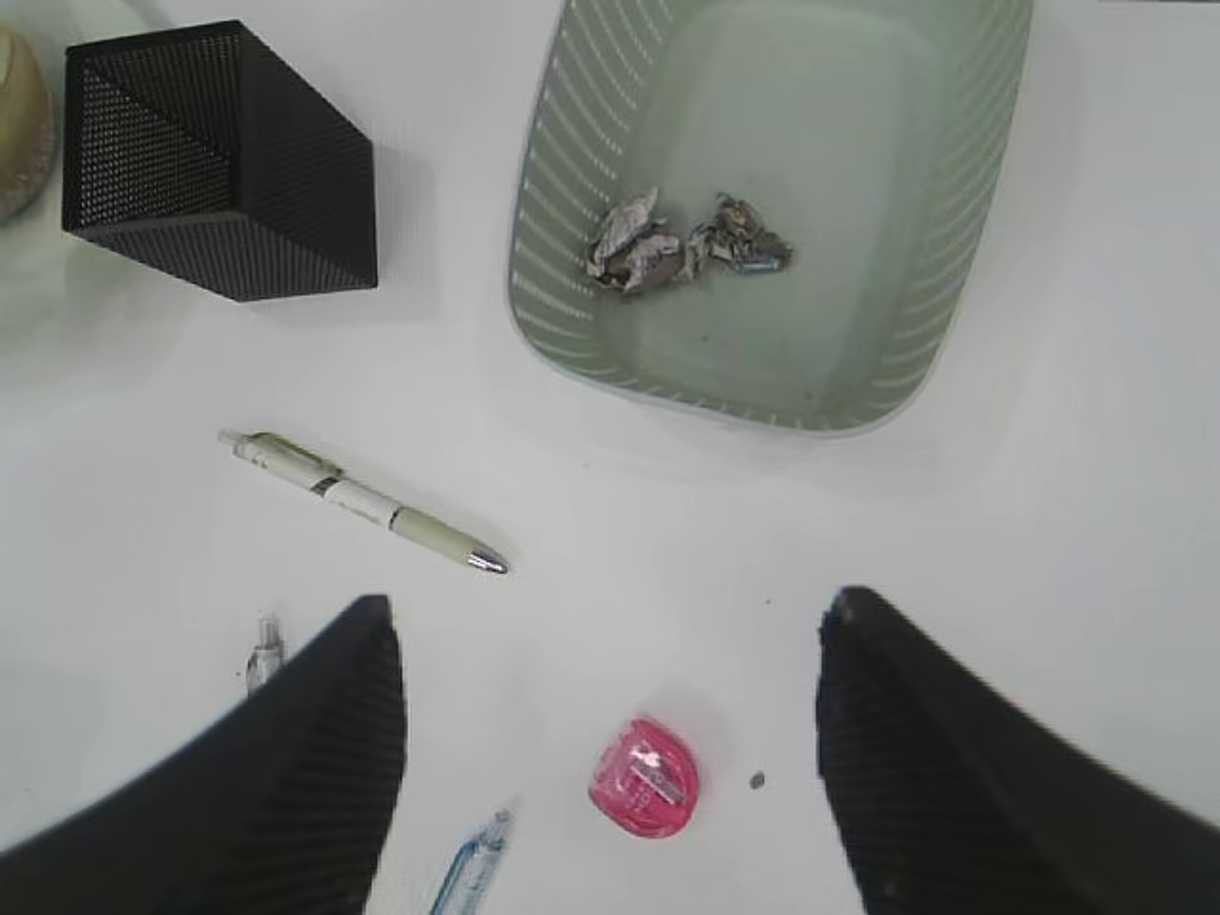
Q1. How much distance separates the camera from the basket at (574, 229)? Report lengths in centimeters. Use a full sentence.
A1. The range from the camera to the basket at (574, 229) is 38.4 cm.

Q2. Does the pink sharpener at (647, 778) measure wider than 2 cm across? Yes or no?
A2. yes

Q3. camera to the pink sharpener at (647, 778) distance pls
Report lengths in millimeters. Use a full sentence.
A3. The pink sharpener at (647, 778) has a depth from the camera of 369 mm.

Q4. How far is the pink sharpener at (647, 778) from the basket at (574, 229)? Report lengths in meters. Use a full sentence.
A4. Taking depth into account, the pink sharpener at (647, 778) and the basket at (574, 229) are 0.222 m apart.

